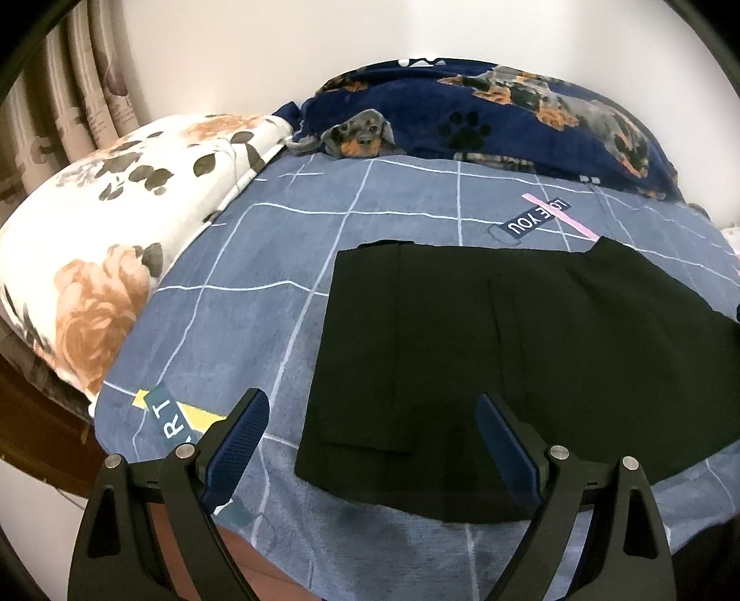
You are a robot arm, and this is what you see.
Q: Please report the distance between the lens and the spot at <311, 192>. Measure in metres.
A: approximately 0.348 meters
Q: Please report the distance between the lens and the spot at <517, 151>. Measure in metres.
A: approximately 0.340 meters
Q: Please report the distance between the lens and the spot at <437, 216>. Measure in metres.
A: approximately 0.294 meters
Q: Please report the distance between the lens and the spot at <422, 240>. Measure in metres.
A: approximately 0.270 meters
